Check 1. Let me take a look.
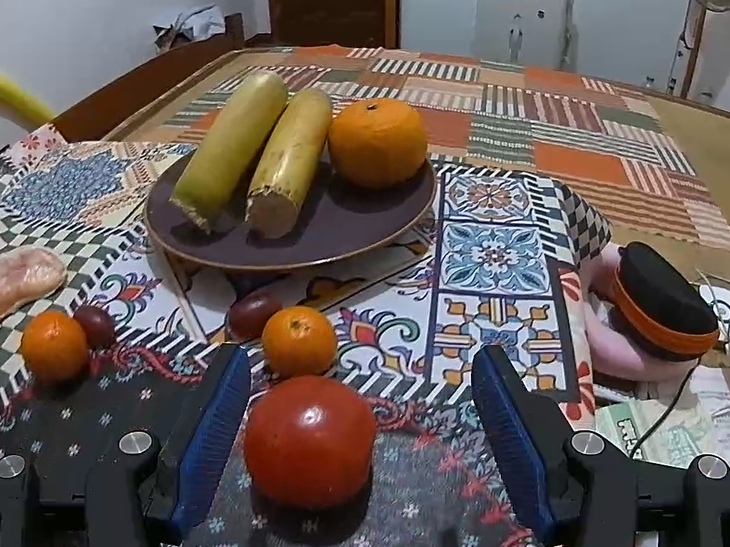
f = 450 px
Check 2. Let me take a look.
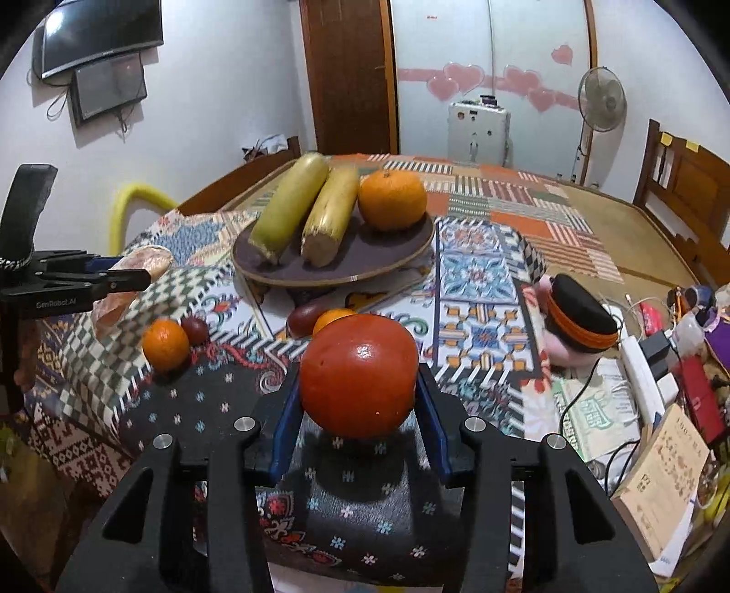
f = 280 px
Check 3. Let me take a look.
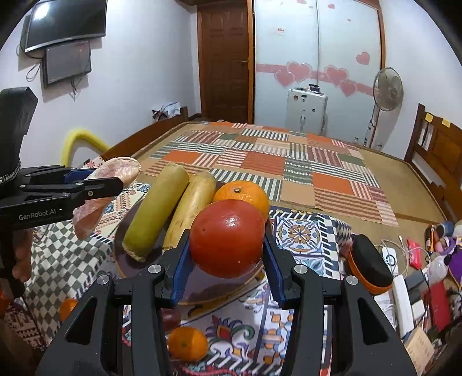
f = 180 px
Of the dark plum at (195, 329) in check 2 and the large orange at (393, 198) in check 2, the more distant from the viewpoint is the large orange.
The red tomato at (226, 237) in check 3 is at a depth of 9.0 cm.
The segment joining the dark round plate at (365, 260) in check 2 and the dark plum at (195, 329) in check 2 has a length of 14.8 cm.
